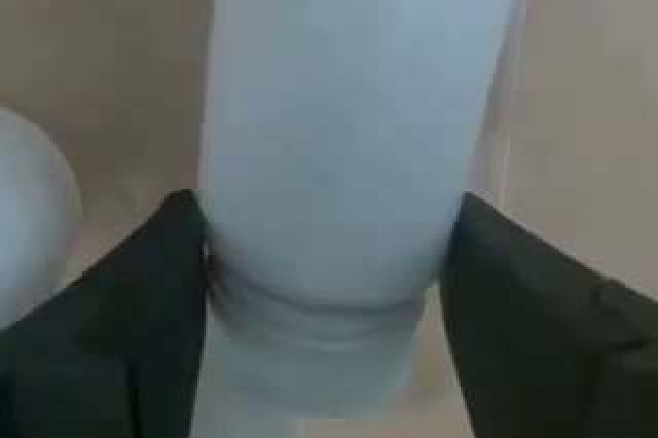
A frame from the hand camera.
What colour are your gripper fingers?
Black or very dark grey.
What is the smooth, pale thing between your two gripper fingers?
It looks like a pale, smooth cylindrical object, perhaps a bottle or other container, but I can't tell for sure.
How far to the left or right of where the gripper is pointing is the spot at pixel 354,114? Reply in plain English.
About 0.3 centimeters right.
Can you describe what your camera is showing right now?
Two dark gripper fingers are on either side of a smooth, pale cylindrical object, with another pale rounded object at the left edge and a blurry brownish-beige background.
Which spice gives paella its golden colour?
Saffron.
